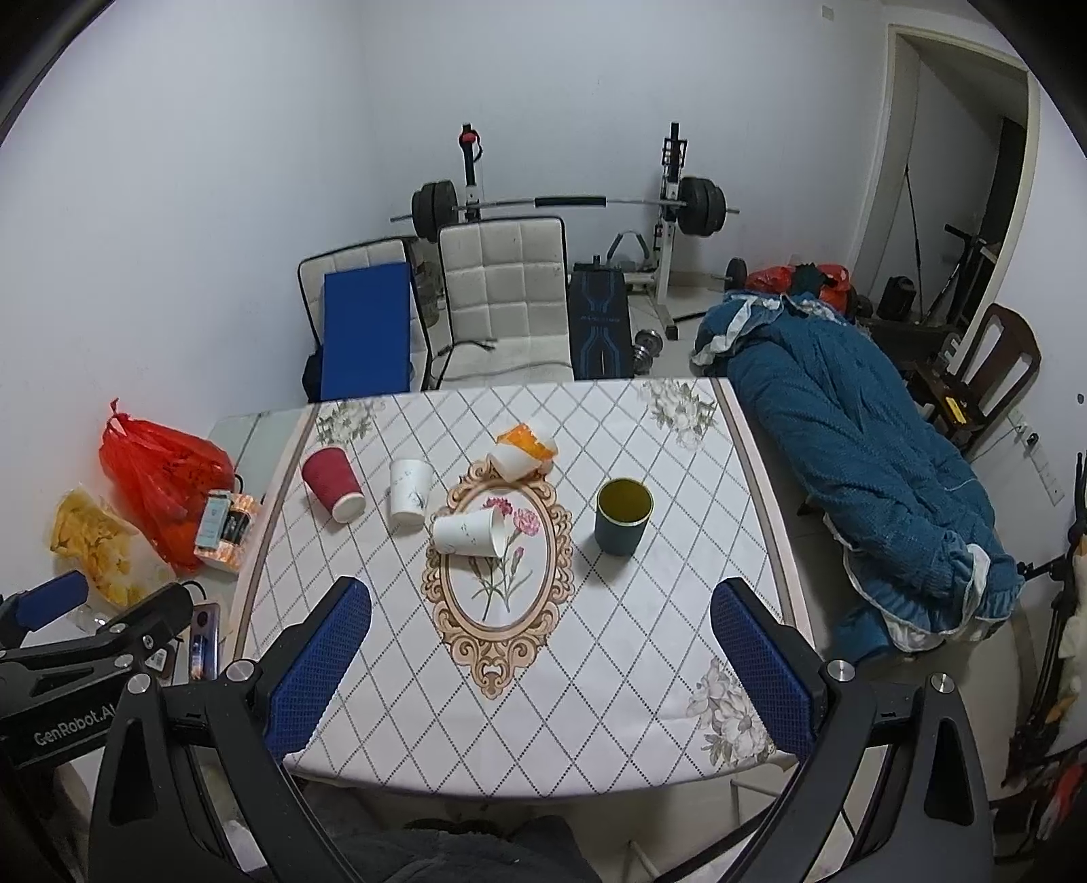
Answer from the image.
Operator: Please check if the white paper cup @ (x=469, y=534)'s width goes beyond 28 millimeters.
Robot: yes
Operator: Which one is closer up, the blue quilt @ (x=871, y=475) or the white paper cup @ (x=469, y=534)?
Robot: the white paper cup
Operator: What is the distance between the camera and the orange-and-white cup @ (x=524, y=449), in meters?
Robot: 0.637 meters
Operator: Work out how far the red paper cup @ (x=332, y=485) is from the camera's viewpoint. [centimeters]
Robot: 61.4 centimeters
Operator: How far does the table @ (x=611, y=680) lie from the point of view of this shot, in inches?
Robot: 18.9 inches
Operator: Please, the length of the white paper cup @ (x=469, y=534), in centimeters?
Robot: 11.6 centimeters
